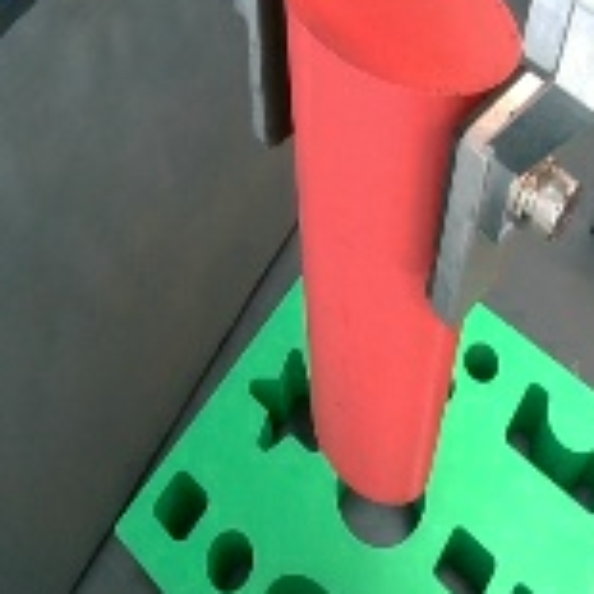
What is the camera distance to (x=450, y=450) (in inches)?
13.92

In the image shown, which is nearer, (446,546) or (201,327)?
(446,546)

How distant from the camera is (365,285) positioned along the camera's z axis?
164 mm

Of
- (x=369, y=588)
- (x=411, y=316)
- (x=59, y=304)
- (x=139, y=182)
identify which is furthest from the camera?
(x=139, y=182)

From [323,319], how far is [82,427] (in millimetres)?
259

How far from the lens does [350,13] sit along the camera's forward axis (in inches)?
5.35

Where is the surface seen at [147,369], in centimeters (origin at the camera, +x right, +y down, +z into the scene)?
(-10.2, 3.8, 41.9)

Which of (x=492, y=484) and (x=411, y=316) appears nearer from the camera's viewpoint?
(x=411, y=316)

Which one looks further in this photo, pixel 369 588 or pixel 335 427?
pixel 369 588

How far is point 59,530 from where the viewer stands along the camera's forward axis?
0.380 m

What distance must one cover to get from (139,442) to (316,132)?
308 millimetres

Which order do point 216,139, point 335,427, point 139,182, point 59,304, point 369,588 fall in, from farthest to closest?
point 216,139 → point 139,182 → point 59,304 → point 369,588 → point 335,427

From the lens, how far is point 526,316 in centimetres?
44.7

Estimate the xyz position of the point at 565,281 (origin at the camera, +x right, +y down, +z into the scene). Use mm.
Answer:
(209, -9, 457)

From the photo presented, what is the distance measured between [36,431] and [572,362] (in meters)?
0.366

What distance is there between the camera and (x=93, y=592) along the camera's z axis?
1.265 ft

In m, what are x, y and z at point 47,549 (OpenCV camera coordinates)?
(-0.154, 0.118, 0.375)

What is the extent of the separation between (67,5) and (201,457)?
9.20 inches

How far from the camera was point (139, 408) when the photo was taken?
1.357 ft

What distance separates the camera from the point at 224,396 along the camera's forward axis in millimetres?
382

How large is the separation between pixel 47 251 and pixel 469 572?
11.86 inches

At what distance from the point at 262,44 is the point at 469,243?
0.060 m

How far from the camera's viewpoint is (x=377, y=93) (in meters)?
0.128
